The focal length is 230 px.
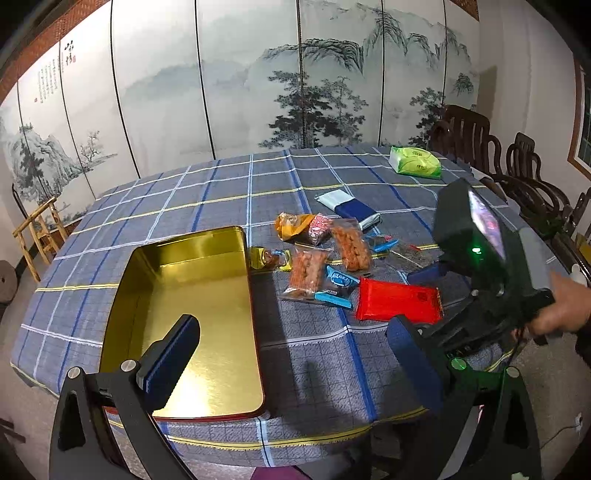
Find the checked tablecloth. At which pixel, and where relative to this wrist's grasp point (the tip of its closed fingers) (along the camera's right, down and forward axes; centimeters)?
[185,199], offset (-25.4, -15.5, 34.9)

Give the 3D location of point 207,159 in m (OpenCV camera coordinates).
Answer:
(-0.481, -0.511, 1.131)

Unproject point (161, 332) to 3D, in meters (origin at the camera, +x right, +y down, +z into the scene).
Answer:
(-0.166, 0.101, 0.236)

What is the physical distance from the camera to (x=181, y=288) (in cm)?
28.7

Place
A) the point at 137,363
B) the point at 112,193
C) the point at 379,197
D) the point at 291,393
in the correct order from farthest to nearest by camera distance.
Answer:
1. the point at 112,193
2. the point at 379,197
3. the point at 291,393
4. the point at 137,363

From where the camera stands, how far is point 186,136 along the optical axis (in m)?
1.012

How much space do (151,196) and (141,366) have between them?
1.952ft

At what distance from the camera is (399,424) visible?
15.0cm

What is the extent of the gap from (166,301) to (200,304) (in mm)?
54

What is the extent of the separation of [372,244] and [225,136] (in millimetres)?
1073

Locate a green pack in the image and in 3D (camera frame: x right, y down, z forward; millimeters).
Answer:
[416,166], at (320, -222, 506)

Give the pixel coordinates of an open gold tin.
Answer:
[192, 310]

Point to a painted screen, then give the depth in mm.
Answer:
(259, 81), 885 mm

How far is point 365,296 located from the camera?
0.253m

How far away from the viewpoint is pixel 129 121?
85.6 centimetres

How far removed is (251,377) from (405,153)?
603 mm

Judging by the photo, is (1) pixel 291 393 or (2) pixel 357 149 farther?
(2) pixel 357 149

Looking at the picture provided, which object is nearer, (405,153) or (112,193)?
(405,153)

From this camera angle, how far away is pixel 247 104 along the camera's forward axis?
0.964 m

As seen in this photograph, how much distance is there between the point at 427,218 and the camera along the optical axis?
38.6 cm

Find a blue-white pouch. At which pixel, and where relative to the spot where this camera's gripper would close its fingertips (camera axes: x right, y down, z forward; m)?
(351, 208), offset (0.101, -0.109, 0.257)

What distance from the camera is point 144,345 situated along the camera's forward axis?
0.721 ft

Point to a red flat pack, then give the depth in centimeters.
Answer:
[399, 304], 24.1 centimeters
